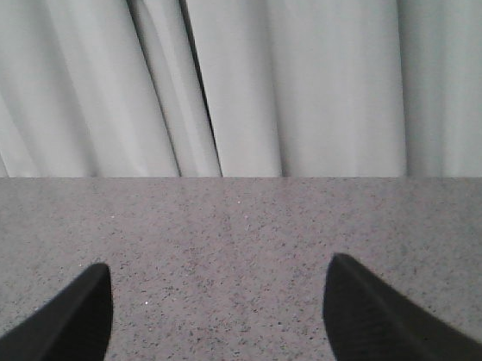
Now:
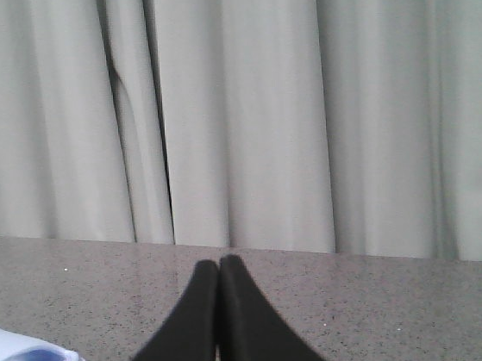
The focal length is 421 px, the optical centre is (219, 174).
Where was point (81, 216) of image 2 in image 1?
[119, 153]
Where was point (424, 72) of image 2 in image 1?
out of view
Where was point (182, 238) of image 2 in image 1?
[229, 168]
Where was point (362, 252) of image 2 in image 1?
[440, 172]
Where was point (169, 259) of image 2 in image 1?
[218, 198]
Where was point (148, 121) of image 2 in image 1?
[176, 42]
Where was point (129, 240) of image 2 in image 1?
[173, 174]
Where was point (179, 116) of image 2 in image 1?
[212, 32]
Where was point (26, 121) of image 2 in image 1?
[40, 53]
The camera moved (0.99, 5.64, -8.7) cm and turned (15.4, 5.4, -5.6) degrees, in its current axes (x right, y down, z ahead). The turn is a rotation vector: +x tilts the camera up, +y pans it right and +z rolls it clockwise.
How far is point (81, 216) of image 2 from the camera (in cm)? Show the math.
Same point in image 1: (119, 153)
Lens distortion: small
Without the rotation = (119, 153) rotated by (-15.4, -5.4, 5.6) degrees = (70, 256)
Parallax in y = 256 - 216 = 40 px
Pixels from centre = 256 - 174 = 82 px
Depth = (focal length * move down - pixels from centre * move ahead) / parallax = (421 * 5.64 - 82 * (-8.7)) / 40 = (2374.44 - (-713.4)) / 40 = 3087.84 / 40 = 77.2 cm
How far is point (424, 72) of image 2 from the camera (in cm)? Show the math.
Same point in image 1: out of view, so can't triangulate
Depth by eye: about 58.2 cm
